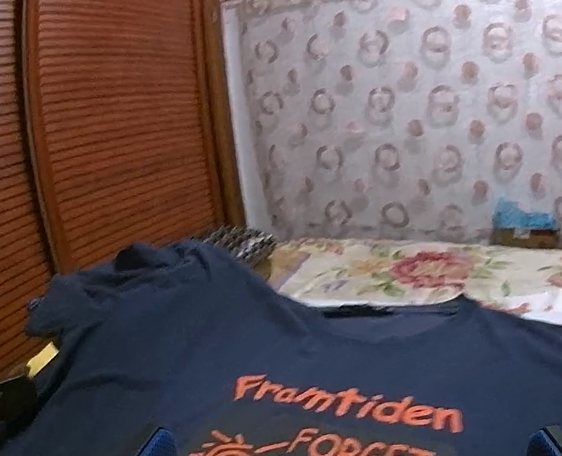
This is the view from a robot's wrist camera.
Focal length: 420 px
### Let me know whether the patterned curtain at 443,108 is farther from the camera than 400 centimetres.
No

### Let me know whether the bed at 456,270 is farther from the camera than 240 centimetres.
No

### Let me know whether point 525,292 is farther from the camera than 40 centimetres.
Yes

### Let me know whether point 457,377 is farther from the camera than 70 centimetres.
No

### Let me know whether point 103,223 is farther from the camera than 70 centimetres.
Yes

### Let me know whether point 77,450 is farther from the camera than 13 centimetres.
Yes

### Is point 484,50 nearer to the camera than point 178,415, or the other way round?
Point 178,415 is closer to the camera.

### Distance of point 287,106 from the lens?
Close to 227.9 centimetres.

